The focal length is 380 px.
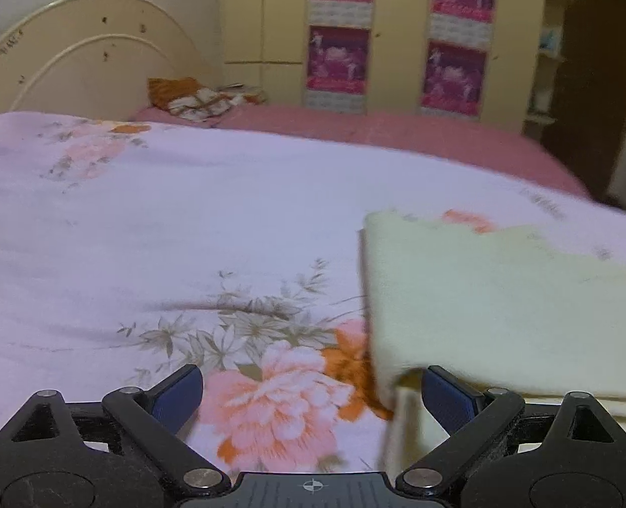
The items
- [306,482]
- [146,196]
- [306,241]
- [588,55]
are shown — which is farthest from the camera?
[588,55]

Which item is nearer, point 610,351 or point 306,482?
point 306,482

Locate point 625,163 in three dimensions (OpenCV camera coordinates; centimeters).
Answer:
(280.5, -88.8, 246.1)

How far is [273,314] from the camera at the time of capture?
199mm

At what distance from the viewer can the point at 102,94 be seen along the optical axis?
1265 mm

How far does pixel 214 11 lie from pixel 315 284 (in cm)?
251.9

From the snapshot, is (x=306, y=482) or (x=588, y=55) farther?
(x=588, y=55)

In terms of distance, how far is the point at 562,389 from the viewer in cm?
14.3

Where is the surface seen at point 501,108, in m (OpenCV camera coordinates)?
(1.237, -0.988, 2.152)

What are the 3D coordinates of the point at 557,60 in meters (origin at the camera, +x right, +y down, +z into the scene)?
(1.828, -1.511, 2.134)

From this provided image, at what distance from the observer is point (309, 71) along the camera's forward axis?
2.286 metres

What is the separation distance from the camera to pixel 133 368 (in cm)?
16.2

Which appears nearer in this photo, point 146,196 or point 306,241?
point 306,241

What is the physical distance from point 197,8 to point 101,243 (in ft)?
7.324

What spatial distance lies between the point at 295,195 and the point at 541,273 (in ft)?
0.659

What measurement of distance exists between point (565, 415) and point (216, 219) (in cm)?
25.1

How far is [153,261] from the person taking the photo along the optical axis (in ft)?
0.759

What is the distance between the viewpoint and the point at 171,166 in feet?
1.156

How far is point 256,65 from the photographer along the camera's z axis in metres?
2.318

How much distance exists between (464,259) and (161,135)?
37.8cm

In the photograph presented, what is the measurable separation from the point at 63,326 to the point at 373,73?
2425 mm

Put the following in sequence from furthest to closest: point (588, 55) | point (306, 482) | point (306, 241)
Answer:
point (588, 55)
point (306, 241)
point (306, 482)

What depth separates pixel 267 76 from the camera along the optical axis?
2.347m
